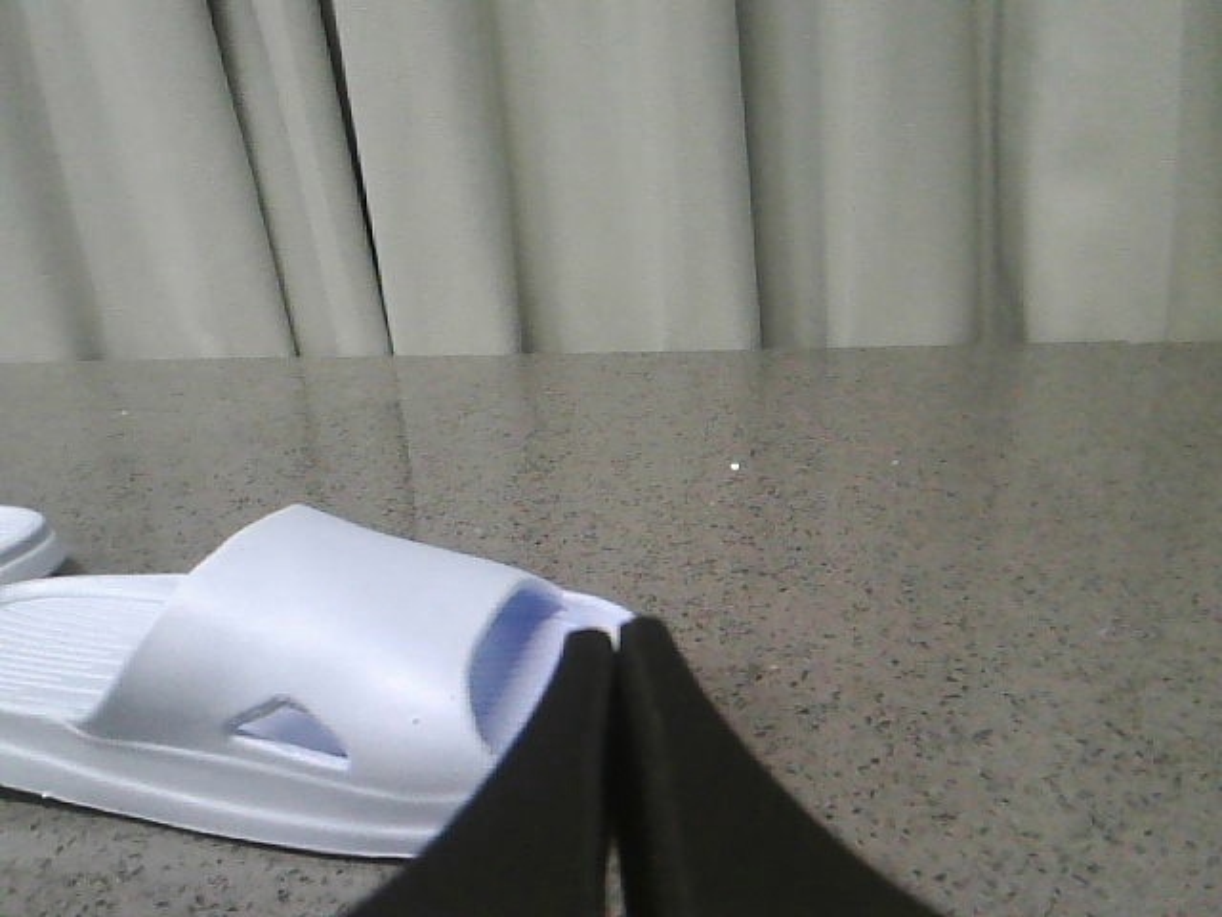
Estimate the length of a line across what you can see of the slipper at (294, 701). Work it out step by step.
Real size ~ 9.0 cm
Edges: (264, 841), (334, 518)
Size in the image = sqrt((334 - 264)**2 + (841 - 518)**2) = 330 px
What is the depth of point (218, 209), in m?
0.663
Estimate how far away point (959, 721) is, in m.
0.263
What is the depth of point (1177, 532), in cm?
35.5
